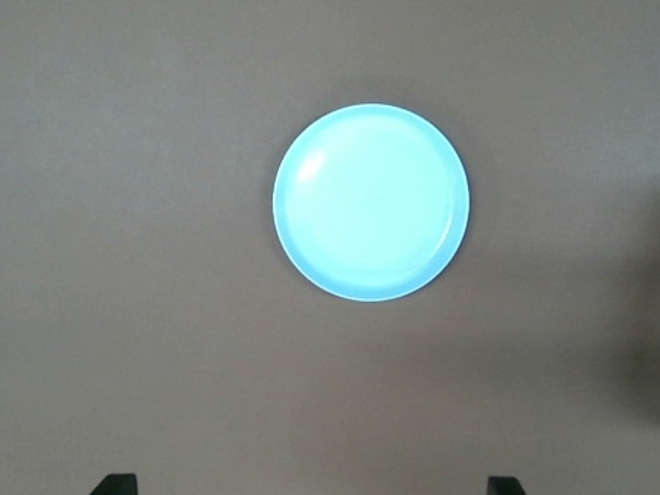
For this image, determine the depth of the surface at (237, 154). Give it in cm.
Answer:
About 58.7 cm.
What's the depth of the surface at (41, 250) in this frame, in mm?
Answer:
Approximately 607 mm.
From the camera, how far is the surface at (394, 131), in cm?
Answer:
56.8 cm.
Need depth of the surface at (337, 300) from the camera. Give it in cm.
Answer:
The surface at (337, 300) sits about 59.3 cm away.
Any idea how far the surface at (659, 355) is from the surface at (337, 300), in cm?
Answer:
Looks like 33.0 cm.
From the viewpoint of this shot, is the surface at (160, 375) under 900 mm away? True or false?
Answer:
True
